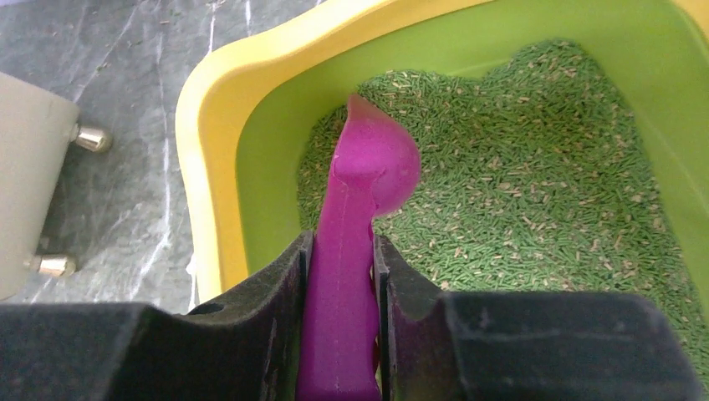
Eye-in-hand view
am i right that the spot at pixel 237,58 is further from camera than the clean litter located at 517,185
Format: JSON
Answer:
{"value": false}
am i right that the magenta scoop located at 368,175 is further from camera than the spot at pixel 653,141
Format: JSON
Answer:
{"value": false}
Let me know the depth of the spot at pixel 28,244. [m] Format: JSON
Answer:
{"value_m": 0.302}
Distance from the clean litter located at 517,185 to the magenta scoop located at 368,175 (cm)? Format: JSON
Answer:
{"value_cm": 11.7}
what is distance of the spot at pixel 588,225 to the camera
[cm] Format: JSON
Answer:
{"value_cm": 22.9}
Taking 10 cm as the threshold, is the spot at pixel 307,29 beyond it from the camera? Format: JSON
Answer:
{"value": true}
